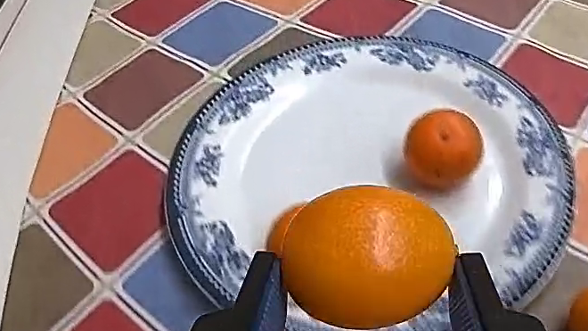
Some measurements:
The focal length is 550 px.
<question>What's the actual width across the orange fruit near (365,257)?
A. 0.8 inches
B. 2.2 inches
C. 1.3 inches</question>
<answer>C</answer>
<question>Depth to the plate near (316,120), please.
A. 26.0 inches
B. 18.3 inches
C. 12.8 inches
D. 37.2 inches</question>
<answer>C</answer>
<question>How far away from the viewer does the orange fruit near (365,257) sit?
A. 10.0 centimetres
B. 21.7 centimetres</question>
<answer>A</answer>
